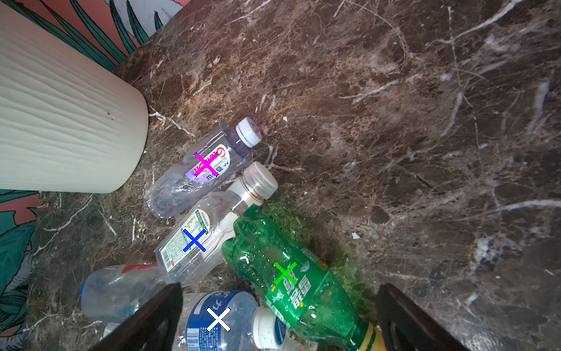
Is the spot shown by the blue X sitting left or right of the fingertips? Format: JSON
{"answer": "left"}
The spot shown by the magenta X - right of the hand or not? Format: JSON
{"answer": false}
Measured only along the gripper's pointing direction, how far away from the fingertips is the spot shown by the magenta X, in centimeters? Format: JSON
{"answer_cm": 15.7}
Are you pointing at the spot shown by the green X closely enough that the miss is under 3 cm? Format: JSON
{"answer": false}
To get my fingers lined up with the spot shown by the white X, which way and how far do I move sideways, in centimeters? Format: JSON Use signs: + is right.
{"right_cm": -5.5}
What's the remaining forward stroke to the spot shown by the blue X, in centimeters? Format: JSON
{"answer_cm": 10.2}
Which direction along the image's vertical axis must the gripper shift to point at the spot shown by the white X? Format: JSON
{"answer": "down"}
